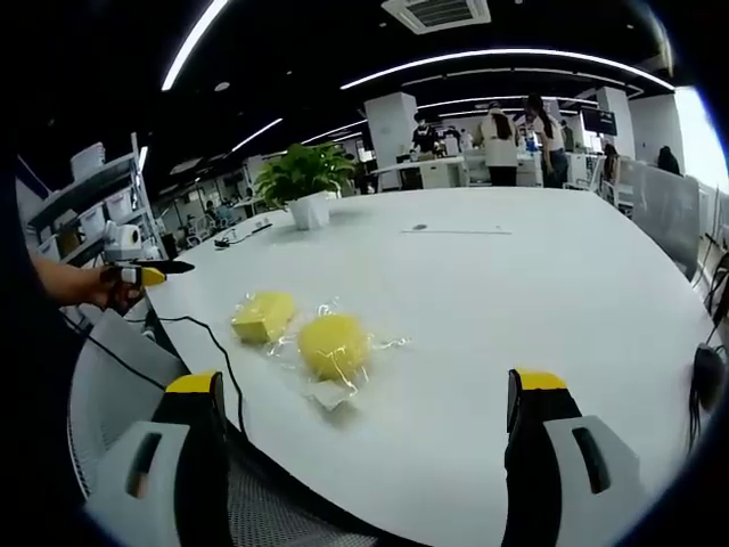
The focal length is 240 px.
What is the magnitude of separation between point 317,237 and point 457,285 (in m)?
0.52

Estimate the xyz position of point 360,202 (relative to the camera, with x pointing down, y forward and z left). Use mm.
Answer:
(-327, 1163, 29)

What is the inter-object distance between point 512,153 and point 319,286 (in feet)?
8.62

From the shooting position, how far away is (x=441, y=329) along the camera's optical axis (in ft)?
0.92

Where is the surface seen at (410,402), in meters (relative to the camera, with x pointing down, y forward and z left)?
(0.129, 0.201, -0.042)

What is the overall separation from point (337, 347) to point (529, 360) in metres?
0.21

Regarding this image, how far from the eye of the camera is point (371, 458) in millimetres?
155

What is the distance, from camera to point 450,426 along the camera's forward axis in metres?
0.17

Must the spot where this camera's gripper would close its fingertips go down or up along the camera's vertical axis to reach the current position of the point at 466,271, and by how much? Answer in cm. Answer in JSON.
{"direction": "up", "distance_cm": 4.9}

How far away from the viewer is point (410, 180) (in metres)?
3.96

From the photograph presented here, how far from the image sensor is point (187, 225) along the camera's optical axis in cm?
502.9

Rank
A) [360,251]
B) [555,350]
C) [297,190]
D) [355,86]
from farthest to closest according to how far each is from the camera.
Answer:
[355,86] > [297,190] > [360,251] > [555,350]

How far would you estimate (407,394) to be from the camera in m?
0.21

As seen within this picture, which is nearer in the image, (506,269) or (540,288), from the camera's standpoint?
(540,288)

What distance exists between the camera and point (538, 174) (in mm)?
2364

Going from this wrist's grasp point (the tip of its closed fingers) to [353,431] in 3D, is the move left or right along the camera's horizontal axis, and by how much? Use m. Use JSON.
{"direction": "left", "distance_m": 0.023}

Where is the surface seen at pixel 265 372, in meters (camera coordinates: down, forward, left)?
(0.136, 0.274, 0.131)

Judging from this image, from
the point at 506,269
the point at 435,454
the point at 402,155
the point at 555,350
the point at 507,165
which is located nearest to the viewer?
the point at 435,454

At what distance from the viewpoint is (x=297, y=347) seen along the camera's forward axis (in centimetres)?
31.0

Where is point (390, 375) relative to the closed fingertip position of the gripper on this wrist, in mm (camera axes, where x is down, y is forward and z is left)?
(59, 110, -14)

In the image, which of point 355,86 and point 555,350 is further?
point 355,86

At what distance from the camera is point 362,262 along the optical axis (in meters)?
0.51

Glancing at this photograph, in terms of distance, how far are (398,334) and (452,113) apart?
697.9 centimetres

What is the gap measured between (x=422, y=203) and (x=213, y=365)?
0.84m

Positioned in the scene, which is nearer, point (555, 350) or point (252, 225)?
point (555, 350)

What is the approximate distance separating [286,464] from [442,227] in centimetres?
59.2

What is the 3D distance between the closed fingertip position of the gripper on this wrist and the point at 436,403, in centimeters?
11.1
